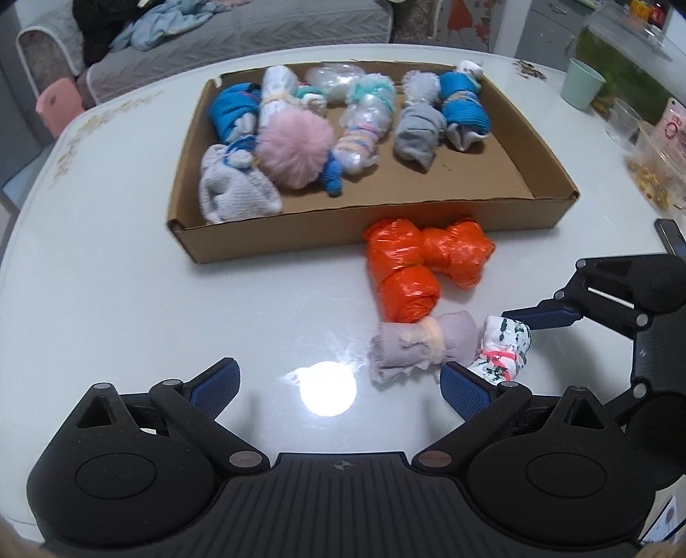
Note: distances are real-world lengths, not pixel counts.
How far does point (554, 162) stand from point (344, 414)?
0.859 ft

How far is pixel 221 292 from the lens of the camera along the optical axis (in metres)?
0.209

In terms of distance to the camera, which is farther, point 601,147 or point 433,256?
point 601,147

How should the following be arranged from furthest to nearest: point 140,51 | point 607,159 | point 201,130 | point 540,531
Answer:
point 140,51 → point 607,159 → point 201,130 → point 540,531

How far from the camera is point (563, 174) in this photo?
213 mm

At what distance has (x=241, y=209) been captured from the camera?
19.4cm

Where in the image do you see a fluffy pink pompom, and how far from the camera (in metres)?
(296, 150), 0.215 metres

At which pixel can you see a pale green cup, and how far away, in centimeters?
(583, 86), 34.4 centimeters

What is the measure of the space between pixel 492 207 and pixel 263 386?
0.630 ft

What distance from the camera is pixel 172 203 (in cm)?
18.1

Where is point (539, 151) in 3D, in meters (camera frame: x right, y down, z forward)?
(0.179, -0.129, 0.236)

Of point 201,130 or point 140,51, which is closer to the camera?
point 201,130

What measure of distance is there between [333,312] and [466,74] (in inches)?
11.82

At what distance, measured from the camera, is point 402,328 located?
16.8 cm

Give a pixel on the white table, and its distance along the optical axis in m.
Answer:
(128, 279), 0.212 m

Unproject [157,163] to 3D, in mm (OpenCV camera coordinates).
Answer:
(-194, -133, 274)

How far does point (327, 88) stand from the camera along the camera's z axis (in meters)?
0.282

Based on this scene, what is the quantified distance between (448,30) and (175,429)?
65.67 inches

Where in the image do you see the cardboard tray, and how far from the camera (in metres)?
(325, 231), 0.205 metres

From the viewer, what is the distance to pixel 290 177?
8.86 inches

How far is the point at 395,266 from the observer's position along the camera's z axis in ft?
0.602
